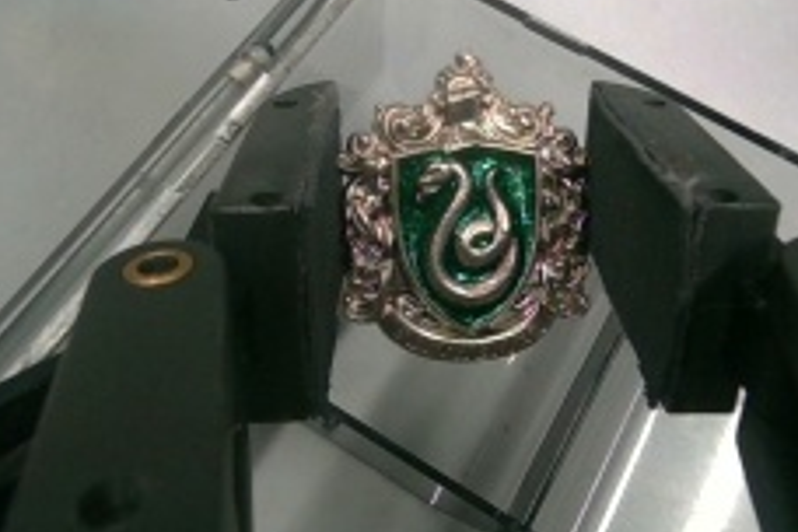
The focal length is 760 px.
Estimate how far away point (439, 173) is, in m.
0.09
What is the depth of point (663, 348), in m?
0.08
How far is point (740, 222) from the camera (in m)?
0.07
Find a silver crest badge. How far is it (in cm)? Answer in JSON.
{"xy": [467, 274], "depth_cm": 9.3}
